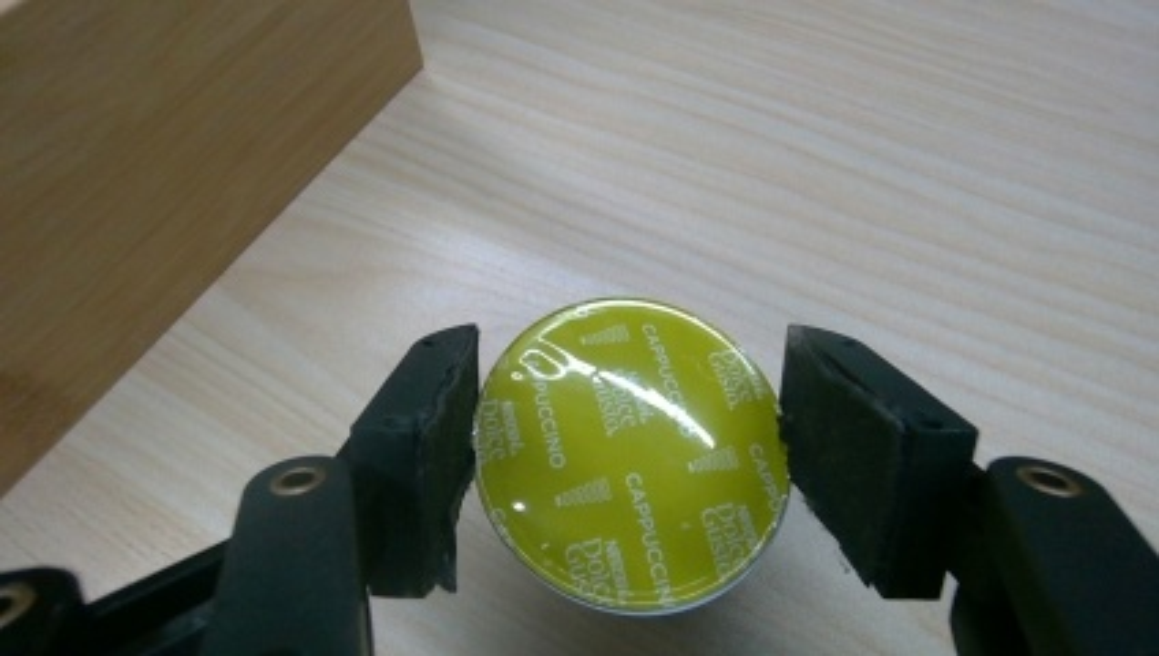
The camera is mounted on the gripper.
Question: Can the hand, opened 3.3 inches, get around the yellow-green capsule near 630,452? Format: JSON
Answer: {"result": true}

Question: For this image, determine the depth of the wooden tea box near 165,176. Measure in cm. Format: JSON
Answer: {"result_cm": 13.5}

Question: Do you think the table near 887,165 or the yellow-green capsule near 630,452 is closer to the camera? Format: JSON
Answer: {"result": "yellow-green capsule"}

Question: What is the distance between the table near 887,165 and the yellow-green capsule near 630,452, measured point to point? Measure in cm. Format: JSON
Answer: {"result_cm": 14.9}

